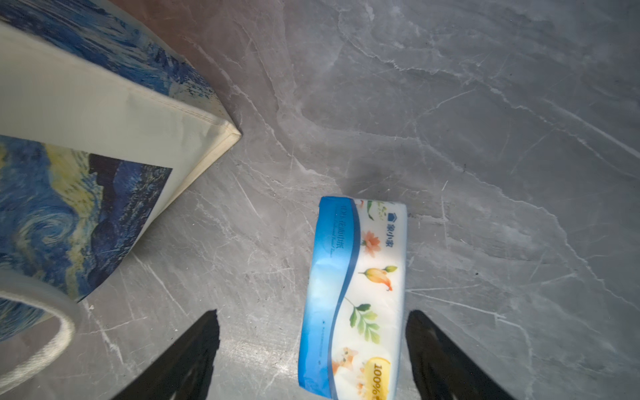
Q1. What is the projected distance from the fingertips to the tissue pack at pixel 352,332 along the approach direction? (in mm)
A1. 37 mm.

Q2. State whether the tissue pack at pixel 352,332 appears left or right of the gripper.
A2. Right.

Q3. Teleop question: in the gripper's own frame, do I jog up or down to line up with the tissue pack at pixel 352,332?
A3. Down.

